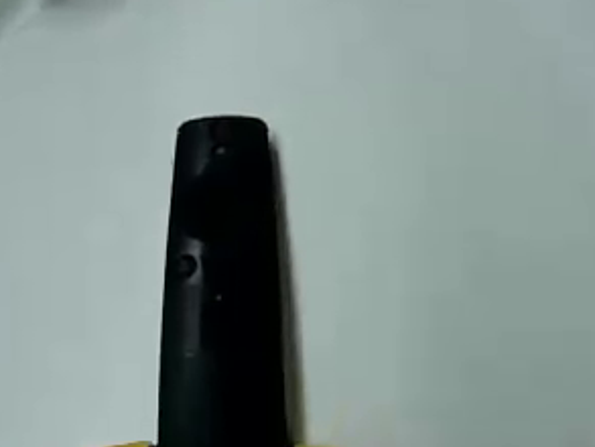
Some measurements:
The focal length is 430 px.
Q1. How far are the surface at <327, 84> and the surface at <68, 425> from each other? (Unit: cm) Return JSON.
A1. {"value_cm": 18.7}

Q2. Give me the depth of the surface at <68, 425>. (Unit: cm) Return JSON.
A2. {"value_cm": 13.5}

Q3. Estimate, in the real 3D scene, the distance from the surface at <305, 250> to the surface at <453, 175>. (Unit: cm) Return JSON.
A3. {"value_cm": 7.0}

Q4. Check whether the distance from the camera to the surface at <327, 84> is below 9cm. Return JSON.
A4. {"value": false}

